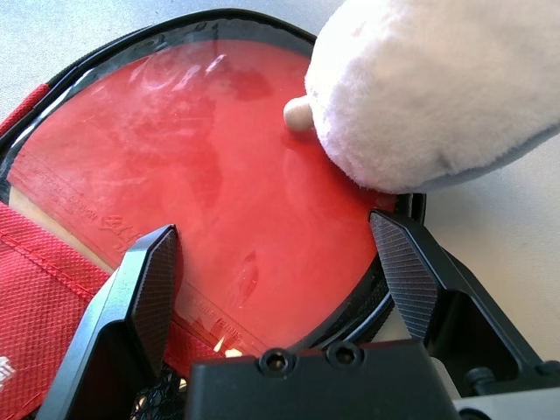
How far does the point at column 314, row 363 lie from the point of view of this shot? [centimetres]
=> Approximately 6.1 centimetres.
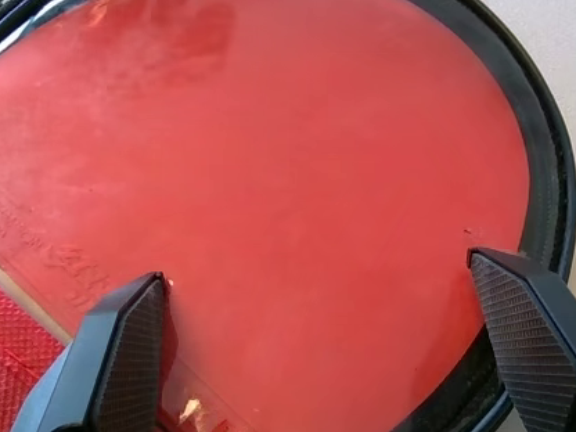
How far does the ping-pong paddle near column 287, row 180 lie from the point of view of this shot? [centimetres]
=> Approximately 13.5 centimetres.
